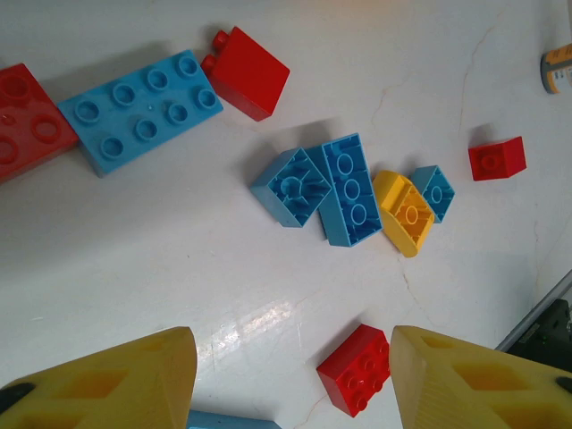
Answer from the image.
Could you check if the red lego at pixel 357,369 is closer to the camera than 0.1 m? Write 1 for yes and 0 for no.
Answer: 0
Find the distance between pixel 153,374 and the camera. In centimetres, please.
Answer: 6.8 cm.
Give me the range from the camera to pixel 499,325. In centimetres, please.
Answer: 35.6 cm.
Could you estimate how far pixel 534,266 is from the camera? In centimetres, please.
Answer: 40.4 cm.
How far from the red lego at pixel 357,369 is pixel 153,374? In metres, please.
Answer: 0.179 m.
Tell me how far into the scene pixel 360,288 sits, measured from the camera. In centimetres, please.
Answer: 24.7 cm.
